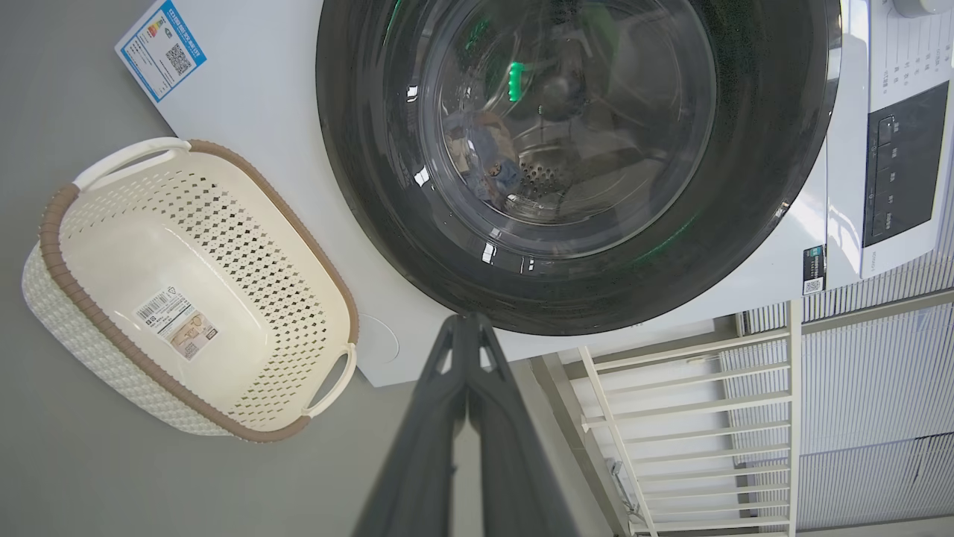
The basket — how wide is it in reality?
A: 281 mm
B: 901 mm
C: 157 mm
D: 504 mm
A
